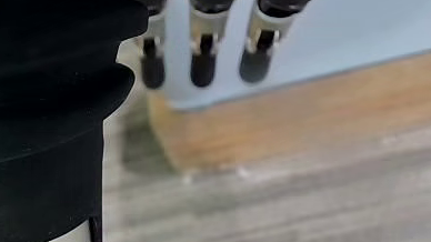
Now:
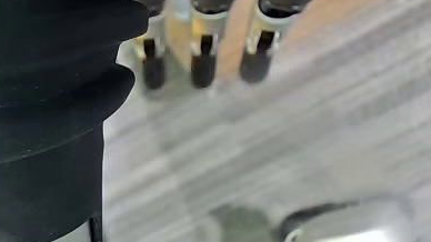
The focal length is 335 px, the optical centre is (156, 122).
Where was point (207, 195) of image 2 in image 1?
out of view
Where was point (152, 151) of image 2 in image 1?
[112, 223]
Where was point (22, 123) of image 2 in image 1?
on the gripper
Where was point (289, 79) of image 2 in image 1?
[263, 188]
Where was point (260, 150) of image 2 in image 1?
out of view
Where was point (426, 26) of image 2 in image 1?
[403, 175]
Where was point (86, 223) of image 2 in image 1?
on the gripper
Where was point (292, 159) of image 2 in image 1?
out of view
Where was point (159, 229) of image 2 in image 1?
out of view
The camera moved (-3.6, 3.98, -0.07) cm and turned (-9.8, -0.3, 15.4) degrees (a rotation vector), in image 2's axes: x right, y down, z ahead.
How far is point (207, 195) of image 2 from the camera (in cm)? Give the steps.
Same point in image 1: out of view, so can't triangulate
Depth: about 59.8 cm
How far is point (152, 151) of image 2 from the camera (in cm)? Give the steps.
Same point in image 1: (112, 223)
Lens distortion: small
Without the rotation = (112, 223) rotated by (9.8, 0.3, -15.4) degrees = (135, 171)
Disparity in y = 171 - 151 = 20 px
Pixels from centre = 171 - 122 = 49 px
Depth = (focal length * move down - pixels from centre * move ahead) / disparity = (335 * 3.98 - 49 * (-0.07)) / 20 = (1333.3 - (-3.43)) / 20 = 1336.73 / 20 = 66.8 cm
